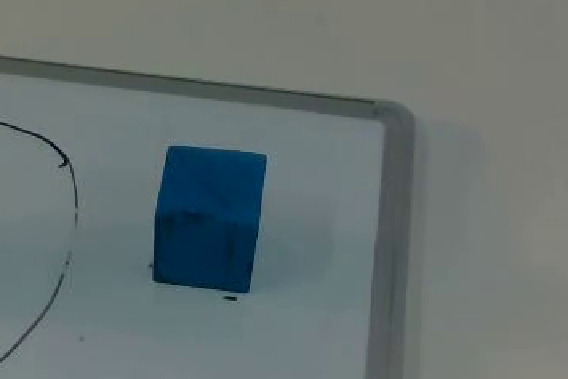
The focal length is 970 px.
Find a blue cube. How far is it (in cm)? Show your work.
Location: (212, 187)
Opposite edges: (198, 287), (216, 149)
Size in the image = √((216 - 198)² + (287 - 149)²) = 139 px
Actual size ≈ 6.8 cm
Depth = focal length · actual size / size in the image = 970 · 6.8 / 139 = 47.5 cm
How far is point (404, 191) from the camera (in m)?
0.532
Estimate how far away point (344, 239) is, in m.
0.507
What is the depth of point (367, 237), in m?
0.508
